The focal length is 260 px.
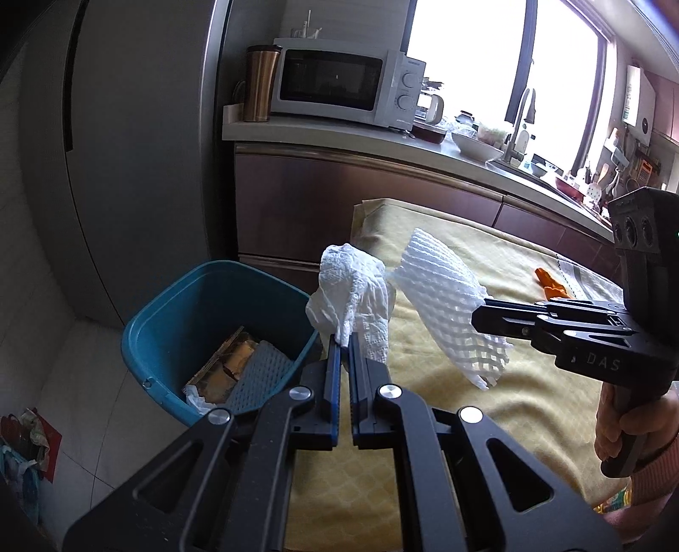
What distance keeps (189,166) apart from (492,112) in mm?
1384

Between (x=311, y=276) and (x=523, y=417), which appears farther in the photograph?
(x=311, y=276)

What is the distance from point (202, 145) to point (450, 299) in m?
0.550

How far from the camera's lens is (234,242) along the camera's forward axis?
72.8 cm

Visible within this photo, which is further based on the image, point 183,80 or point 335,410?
point 183,80

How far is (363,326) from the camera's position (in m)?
0.131

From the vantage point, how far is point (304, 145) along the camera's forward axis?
1.779 feet

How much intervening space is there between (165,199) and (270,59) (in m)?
0.419

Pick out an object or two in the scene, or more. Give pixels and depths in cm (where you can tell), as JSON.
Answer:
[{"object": "blue trash bin", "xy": [170, 310], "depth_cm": 27.6}, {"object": "microwave", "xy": [340, 81], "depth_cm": 59.1}, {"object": "crumpled white paper towel", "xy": [352, 293], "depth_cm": 13.2}, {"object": "foam net", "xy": [450, 297]}, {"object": "fridge", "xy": [127, 149]}]

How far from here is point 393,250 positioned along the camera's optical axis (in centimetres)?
31.4

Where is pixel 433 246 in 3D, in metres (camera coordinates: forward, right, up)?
(0.177, 0.065, 0.020)

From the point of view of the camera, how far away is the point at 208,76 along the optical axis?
0.365m

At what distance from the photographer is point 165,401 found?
17.2cm

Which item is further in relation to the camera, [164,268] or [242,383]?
[164,268]

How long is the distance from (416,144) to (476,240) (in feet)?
1.102

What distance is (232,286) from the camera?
1.120ft

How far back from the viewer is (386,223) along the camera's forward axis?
0.371 meters

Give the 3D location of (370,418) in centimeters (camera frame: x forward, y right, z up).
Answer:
(7.2, 0.9, -4.5)
